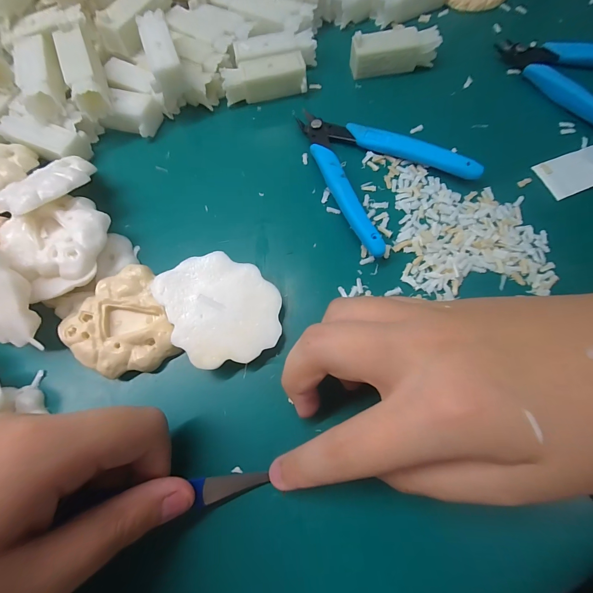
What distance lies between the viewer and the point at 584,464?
0.09m

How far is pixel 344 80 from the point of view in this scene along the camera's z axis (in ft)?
0.77

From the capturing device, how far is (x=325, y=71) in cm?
23.8

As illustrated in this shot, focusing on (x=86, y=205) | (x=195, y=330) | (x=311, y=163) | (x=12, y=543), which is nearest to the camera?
(x=12, y=543)

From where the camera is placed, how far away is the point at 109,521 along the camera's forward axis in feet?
0.36

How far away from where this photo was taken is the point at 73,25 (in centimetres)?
20.5

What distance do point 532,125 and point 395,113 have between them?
0.09 meters

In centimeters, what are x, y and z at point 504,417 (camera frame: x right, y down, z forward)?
(6.4, 3.7, 9.4)

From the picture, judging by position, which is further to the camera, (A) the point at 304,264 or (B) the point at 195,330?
(A) the point at 304,264

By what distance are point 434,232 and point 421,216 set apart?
14 millimetres

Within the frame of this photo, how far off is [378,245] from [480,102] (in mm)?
150

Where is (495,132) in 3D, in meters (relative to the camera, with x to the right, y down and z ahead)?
(0.139, -0.114, 0.211)

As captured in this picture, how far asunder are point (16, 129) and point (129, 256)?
0.430 ft

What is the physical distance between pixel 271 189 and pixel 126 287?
109 millimetres

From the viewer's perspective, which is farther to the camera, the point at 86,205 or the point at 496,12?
the point at 496,12

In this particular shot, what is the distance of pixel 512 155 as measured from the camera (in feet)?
0.67

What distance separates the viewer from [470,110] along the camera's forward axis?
0.719ft

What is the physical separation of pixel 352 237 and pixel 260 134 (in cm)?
10.8

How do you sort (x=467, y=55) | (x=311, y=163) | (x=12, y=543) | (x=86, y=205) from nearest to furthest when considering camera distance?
(x=12, y=543) → (x=86, y=205) → (x=311, y=163) → (x=467, y=55)

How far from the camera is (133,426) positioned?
0.12 metres

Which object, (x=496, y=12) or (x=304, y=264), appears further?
(x=496, y=12)

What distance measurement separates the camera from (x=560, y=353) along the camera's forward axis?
0.10m

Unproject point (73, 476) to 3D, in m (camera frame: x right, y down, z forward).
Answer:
(-0.075, 0.060, 0.102)
